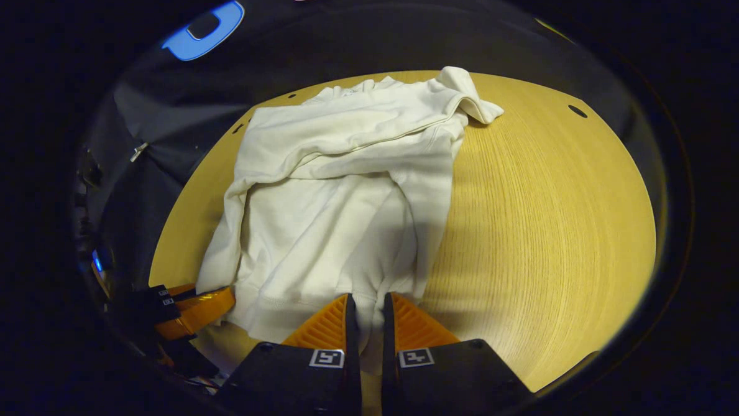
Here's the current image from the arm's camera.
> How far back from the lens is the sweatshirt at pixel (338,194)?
roughly 19.6 cm
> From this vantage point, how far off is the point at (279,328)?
roughly 13.2 cm
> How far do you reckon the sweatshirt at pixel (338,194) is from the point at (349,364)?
roughly 16.5 cm
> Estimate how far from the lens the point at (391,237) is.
roughly 16.5 cm
